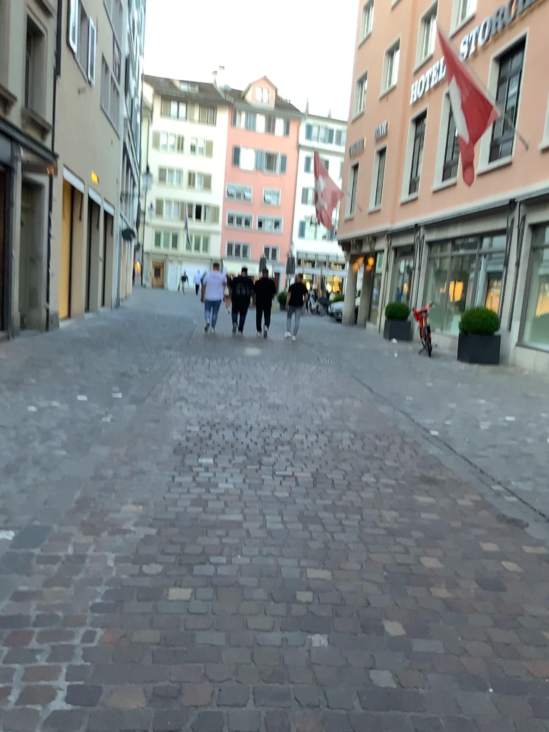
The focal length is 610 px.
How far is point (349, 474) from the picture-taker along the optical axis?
415cm

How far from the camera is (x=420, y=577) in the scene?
8.75ft

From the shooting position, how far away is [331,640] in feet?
7.02

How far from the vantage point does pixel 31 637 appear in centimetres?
206

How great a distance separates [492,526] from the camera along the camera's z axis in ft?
11.1

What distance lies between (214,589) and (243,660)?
1.57 ft

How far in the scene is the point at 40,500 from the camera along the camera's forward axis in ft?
11.1

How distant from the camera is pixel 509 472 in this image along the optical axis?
177 inches

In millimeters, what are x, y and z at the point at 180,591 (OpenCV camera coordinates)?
(-371, 930, 2418)

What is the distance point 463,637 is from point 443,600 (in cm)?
26

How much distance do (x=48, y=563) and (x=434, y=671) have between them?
64.1 inches

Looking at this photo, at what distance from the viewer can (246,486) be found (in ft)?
12.3

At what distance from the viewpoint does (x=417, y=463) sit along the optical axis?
4609 millimetres

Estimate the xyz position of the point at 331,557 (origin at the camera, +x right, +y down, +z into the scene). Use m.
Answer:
(0.27, 0.93, 2.82)

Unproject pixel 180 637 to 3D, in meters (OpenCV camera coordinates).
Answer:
(-0.32, 0.97, 2.11)

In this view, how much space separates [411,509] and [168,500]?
1.42 metres
